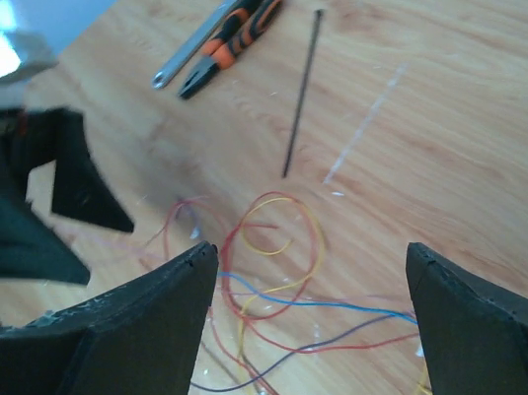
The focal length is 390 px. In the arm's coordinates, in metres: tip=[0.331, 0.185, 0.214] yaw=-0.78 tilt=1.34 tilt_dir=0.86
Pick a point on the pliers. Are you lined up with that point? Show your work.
Pliers: at (227, 45)
Where the gripper would land, going straight down: (368, 328)
Error right in the picture ≈ -0.158 m
Error up in the picture ≈ 0.356 m
Picture right, in the arm's axes = (cos(yaw), sin(yaw)) = (cos(-0.78), sin(-0.78)) = (0.711, -0.703)
Picture up, in the arm's axes = (-sin(yaw), cos(yaw)) = (0.703, 0.711)
Move = error right · picture right + error up · picture up = -0.158 · (0.711, -0.703) + 0.356 · (0.703, 0.711) = (0.138, 0.364) m
Target = tip + move = (0.331, 0.185) + (0.138, 0.364) = (0.469, 0.549) m
Distance to move = √(0.138² + 0.364²) = 0.389 m
Lined up (within 0.02 m)? 0.389 ≥ 0.02, so no
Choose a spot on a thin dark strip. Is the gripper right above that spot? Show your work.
Thin dark strip: at (319, 13)
Where the gripper would land, going straight down: (368, 328)
Error right in the picture ≈ -0.038 m
Error up in the picture ≈ 0.398 m
Picture right, in the arm's axes = (cos(yaw), sin(yaw)) = (cos(-0.78), sin(-0.78)) = (0.711, -0.703)
Picture up, in the arm's axes = (-sin(yaw), cos(yaw)) = (0.703, 0.711)
Move = error right · picture right + error up · picture up = -0.038 · (0.711, -0.703) + 0.398 · (0.703, 0.711) = (0.253, 0.310) m
Target = tip + move = (0.331, 0.185) + (0.253, 0.310) = (0.584, 0.495) m
Distance to move = √(0.253² + 0.310²) = 0.400 m
Lined up (within 0.02 m)? 0.400 ≥ 0.02, so no
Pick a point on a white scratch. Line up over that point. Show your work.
White scratch: at (396, 79)
Where the gripper would land, going straight down: (368, 328)
Error right in the picture ≈ 0.048 m
Error up in the picture ≈ 0.261 m
Picture right, in the arm's axes = (cos(yaw), sin(yaw)) = (cos(-0.78), sin(-0.78)) = (0.711, -0.703)
Picture up, in the arm's axes = (-sin(yaw), cos(yaw)) = (0.703, 0.711)
Move = error right · picture right + error up · picture up = 0.048 · (0.711, -0.703) + 0.261 · (0.703, 0.711) = (0.218, 0.152) m
Target = tip + move = (0.331, 0.185) + (0.218, 0.152) = (0.549, 0.337) m
Distance to move = √(0.218² + 0.152²) = 0.266 m
Already lined up (within 0.02 m)? 0.266 ≥ 0.02, so no
